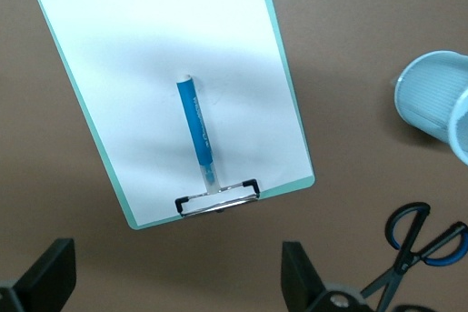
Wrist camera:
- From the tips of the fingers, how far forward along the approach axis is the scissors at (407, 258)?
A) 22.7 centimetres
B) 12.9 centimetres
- A) 22.7 centimetres
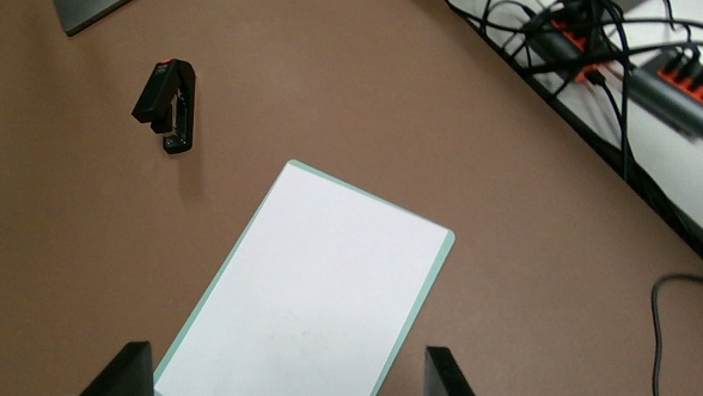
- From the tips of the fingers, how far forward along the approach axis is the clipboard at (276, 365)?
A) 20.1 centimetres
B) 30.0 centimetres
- B) 30.0 centimetres
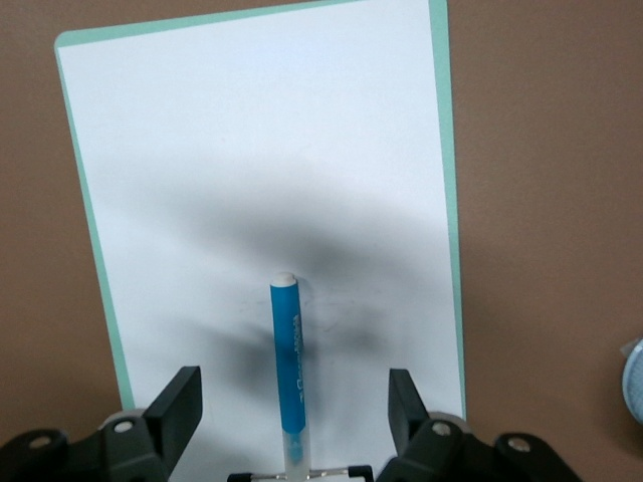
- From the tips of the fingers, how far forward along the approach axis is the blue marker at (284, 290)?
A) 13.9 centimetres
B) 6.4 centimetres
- B) 6.4 centimetres
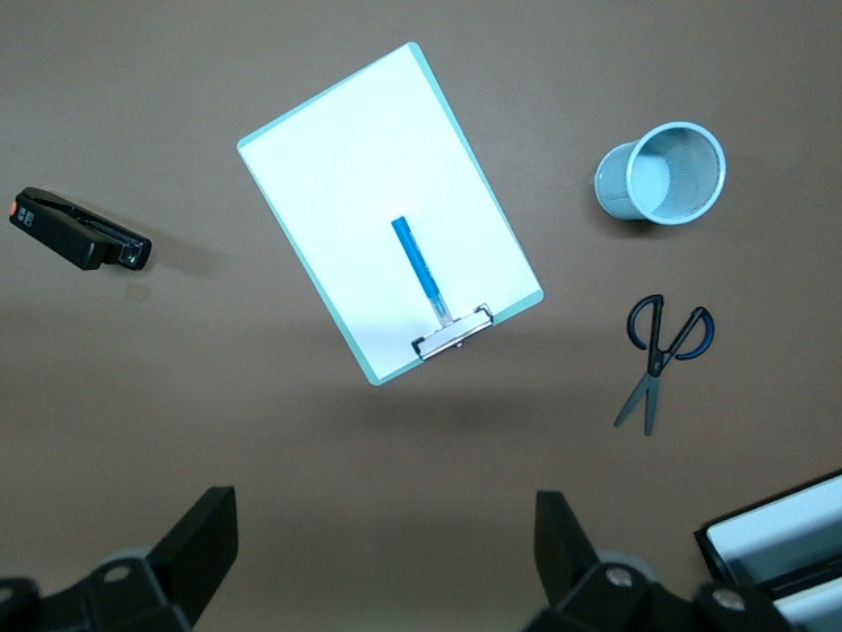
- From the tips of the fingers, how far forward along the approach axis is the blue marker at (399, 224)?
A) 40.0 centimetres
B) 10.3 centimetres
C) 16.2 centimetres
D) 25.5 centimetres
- A) 40.0 centimetres
